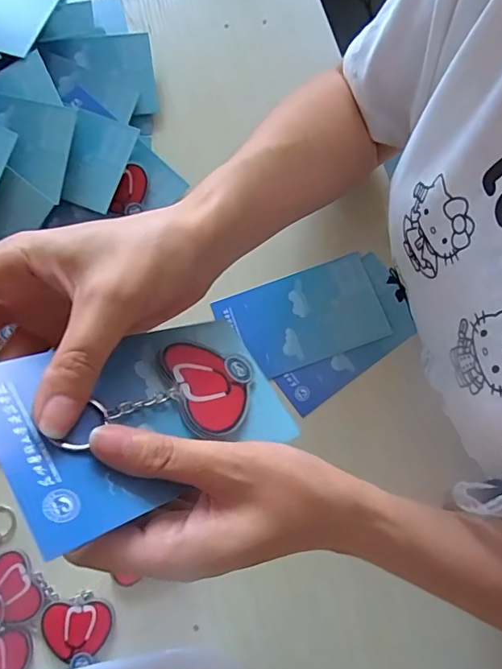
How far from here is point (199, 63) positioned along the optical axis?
0.505 m

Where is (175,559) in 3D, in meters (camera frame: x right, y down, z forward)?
(-0.027, 0.084, 0.177)

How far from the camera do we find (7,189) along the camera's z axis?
1.406ft

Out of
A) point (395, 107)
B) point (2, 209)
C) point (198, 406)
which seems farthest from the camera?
point (2, 209)

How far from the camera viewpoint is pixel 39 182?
0.428 m

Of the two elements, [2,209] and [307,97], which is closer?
[307,97]

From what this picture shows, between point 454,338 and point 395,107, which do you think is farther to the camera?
point 395,107

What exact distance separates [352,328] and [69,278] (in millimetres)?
248

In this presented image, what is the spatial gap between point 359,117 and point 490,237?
0.527 feet

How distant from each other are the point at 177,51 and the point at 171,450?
1.478 ft

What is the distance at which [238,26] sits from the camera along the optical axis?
517 mm

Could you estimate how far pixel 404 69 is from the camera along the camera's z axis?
30.3 cm

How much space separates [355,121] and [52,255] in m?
0.241

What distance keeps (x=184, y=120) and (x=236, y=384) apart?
346 millimetres

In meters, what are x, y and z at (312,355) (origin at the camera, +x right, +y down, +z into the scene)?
(0.052, 0.018, 0.394)

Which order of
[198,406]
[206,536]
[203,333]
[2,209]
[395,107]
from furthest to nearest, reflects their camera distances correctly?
[2,209] → [395,107] → [203,333] → [198,406] → [206,536]

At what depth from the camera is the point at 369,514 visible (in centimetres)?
20.6

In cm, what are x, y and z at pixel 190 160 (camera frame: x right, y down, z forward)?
(-5.7, -17.0, 48.8)

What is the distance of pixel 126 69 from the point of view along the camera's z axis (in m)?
0.479

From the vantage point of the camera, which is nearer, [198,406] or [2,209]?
[198,406]

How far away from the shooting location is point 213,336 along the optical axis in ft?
0.871

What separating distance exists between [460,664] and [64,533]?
31.8 cm

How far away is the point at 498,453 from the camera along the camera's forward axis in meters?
0.251
